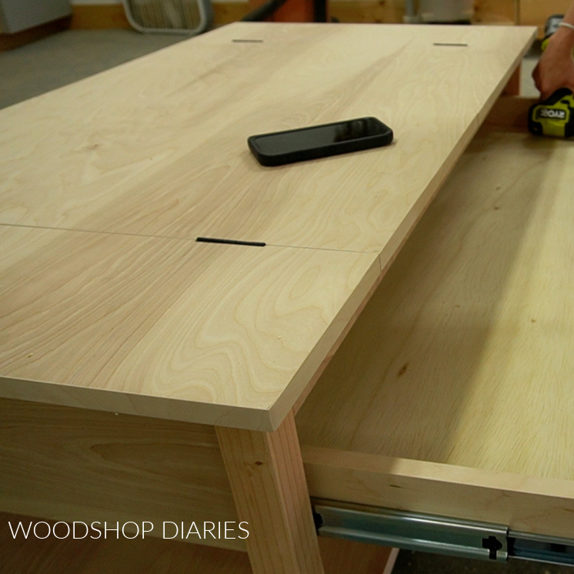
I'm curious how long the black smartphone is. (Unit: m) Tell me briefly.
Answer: around 0.14 m
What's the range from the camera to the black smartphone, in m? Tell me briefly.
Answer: Depth: 1.01 m.
